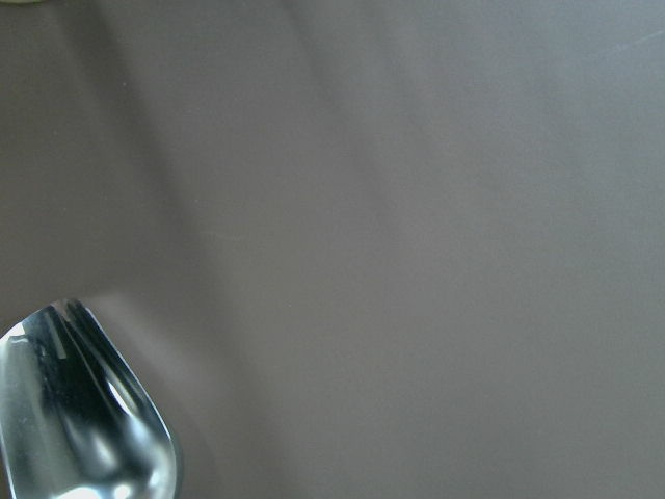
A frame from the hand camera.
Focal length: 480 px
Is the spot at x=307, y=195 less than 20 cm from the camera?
No
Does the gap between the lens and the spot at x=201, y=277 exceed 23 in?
No
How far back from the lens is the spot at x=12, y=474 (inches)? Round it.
10 in
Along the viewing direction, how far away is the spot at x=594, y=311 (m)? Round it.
0.30 m
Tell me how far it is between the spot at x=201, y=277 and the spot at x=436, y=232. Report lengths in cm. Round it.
15 cm
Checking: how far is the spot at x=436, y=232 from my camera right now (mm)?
292 mm
